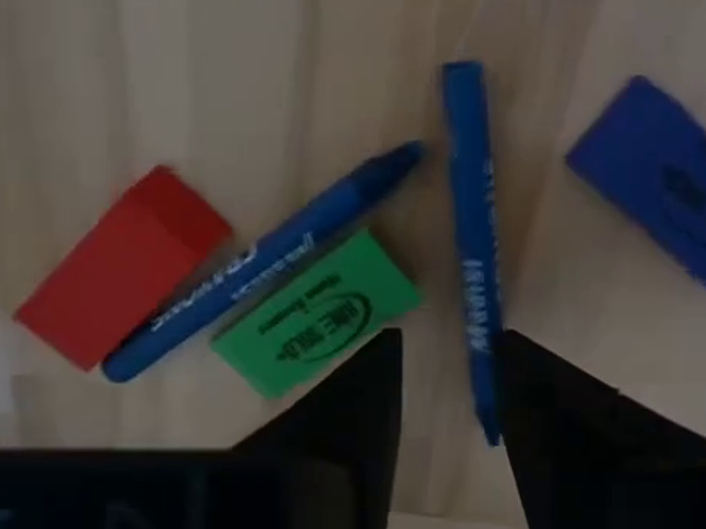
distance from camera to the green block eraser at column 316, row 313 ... 0.111 metres
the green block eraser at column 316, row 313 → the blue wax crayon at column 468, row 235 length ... 0.037 metres
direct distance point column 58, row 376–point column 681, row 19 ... 0.156 metres
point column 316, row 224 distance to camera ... 0.104 metres
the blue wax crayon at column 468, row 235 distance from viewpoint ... 0.100 metres
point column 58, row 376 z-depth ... 0.131 metres
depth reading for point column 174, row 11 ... 0.097 metres
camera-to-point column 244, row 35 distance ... 0.097 metres
